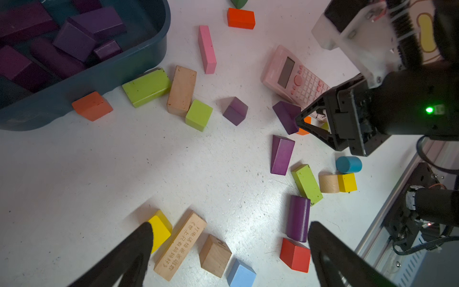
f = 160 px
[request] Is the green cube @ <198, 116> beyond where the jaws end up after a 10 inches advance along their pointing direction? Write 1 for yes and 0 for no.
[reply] 0
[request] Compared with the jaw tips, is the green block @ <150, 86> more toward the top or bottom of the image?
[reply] Top.
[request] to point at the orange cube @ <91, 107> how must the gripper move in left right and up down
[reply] 6.3 inches to the left and 1.5 inches up.
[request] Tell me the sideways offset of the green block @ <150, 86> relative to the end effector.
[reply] 4.3 inches to the left.
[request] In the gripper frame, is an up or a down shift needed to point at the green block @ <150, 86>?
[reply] Up.
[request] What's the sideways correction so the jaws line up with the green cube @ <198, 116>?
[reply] 1.7 inches to the left.
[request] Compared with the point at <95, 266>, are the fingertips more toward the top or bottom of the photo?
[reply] Top.
